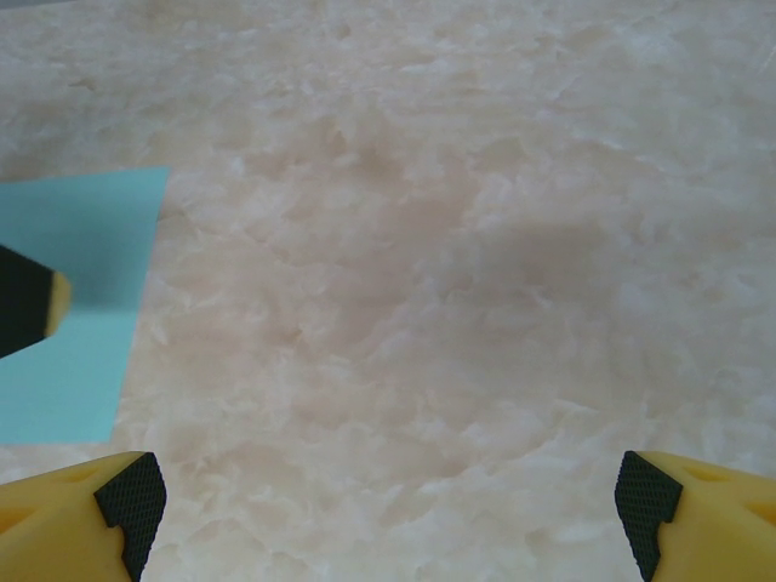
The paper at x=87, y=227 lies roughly 337 mm from the fingertips.
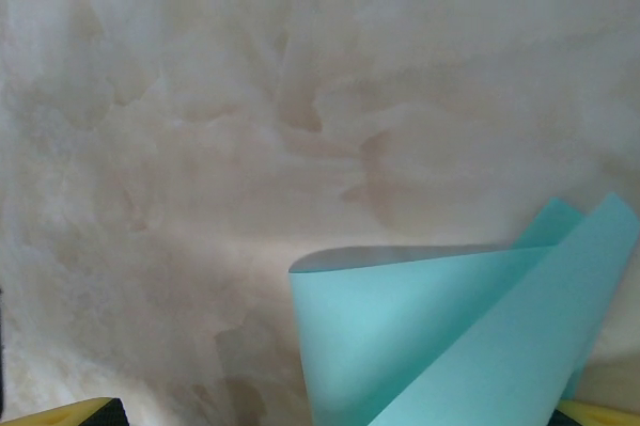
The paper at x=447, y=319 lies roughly 35 mm from the fingertips.
